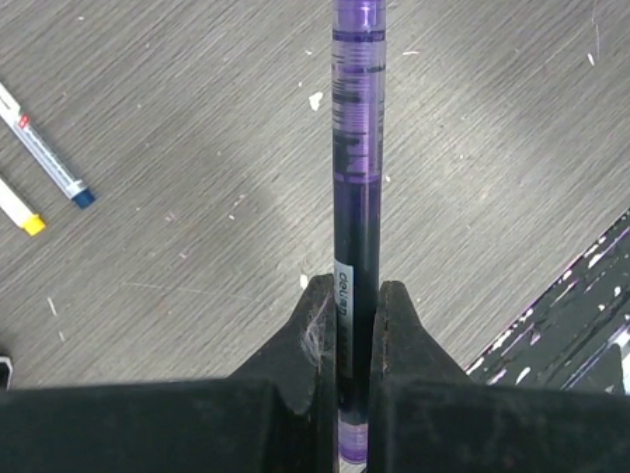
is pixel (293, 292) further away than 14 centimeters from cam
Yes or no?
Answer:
yes
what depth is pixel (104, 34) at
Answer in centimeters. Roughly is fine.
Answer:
approximately 30 centimeters
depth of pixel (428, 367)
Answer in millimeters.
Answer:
approximately 85 millimeters
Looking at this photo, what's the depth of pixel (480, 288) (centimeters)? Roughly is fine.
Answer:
approximately 35 centimeters
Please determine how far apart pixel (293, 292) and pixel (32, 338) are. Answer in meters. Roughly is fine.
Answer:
approximately 0.14 meters
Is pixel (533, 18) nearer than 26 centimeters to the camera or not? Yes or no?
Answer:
no
